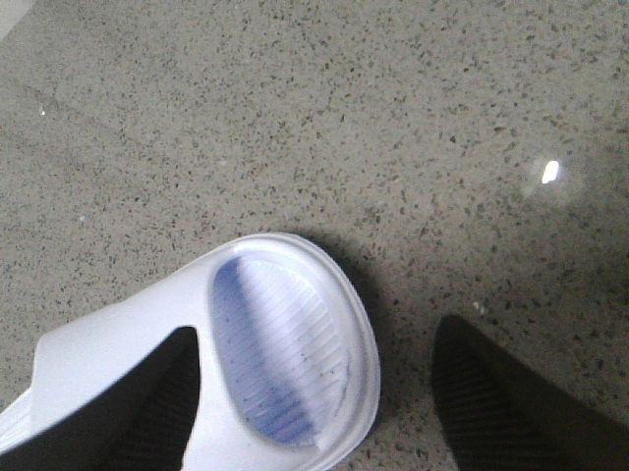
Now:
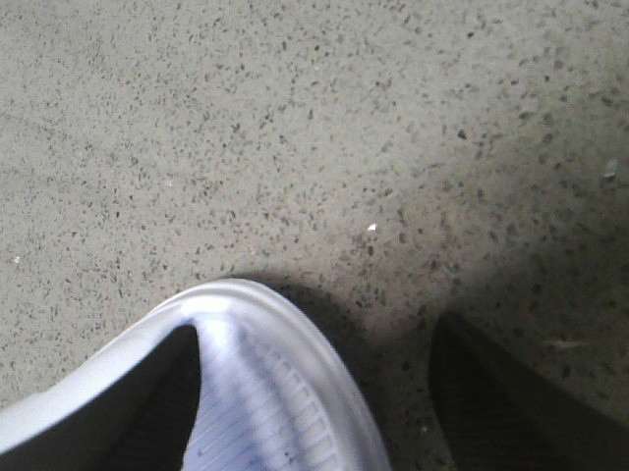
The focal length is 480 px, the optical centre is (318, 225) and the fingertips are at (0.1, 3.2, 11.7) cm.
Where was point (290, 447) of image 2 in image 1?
[306, 350]
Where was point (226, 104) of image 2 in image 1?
[276, 106]
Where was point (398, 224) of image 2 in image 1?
[400, 200]
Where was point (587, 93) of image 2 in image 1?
[541, 116]
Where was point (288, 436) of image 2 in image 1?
[305, 342]
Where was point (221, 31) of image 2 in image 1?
[277, 51]
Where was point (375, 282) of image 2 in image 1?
[379, 242]
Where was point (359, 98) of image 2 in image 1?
[380, 108]
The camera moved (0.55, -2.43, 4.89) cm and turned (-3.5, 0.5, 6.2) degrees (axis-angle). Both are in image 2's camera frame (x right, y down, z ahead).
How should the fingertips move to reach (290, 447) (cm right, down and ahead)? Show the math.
In image 1: (306, 350)
Lens distortion: small
Without the rotation = (306, 350) rotated by (3.5, -0.5, -6.2) degrees = (314, 320)
Shift in y = 320 - 447 = -127 px
Pixels from centre = 320 - 225 = 95 px
Depth = (focal length * move down - pixels from centre * move ahead) / shift = (480 * (-2.43) - 95 * 4.89) / (-127) = (-1166.4 - 464.55) / (-127) = -1630.95 / (-127) = 12.8 cm
Right of the camera = (x - centre x) * depth / focal length = (290 - 318) * 12.8 / 480 = -0.7 cm
Down from the camera = (y - centre y) * depth / focal length = (447 - 225) * 12.8 / 480 = 5.9 cm
From the fingertips = (right, down, depth) - fingertips = (-0.7, 5.9, 12.8) - (0.1, 3.2, 11.7) = (-0.8, 2.7, 1.1) cm
Would closing now pinch that exact spot? no
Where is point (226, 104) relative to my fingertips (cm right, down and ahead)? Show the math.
In image 1: (276, 106)
Lens distortion: small
Without the rotation = (276, 106) rotated by (3.5, -0.5, -6.2) degrees = (257, 80)
Shift in x = 257 - 226 = 31 px
Pixels from centre = 257 - 318 = -61 px
Depth = (focal length * move right - pixels from centre * move ahead) / shift = (480 * 0.55 - (-61) * 4.89) / 31 = (264 - (-298.29)) / 31 = 562.29 / 31 = 18.1 cm
Right of the camera = (x - centre x) * depth / focal length = (226 - 318) * 18.1 / 480 = -3.5 cm
Down from the camera = (y - centre y) * depth / focal length = (104 - 225) * 18.1 / 480 = -4.6 cm
From the fingertips = (right, down, depth) - fingertips = (-3.5, -4.6, 18.1) - (0.1, 3.2, 11.7) = (-3.6, -7.8, 6.4) cm
Would closing now pinch that exact spot? no
